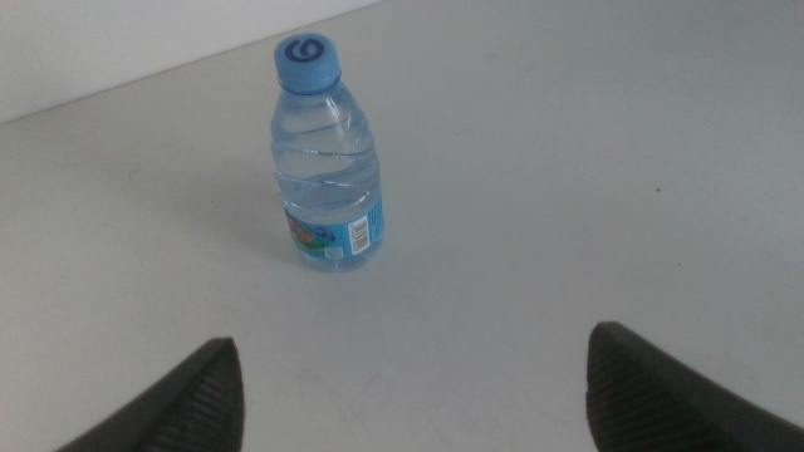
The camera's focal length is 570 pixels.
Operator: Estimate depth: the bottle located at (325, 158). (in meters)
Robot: About 0.308 m.
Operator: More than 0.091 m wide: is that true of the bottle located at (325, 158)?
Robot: No.
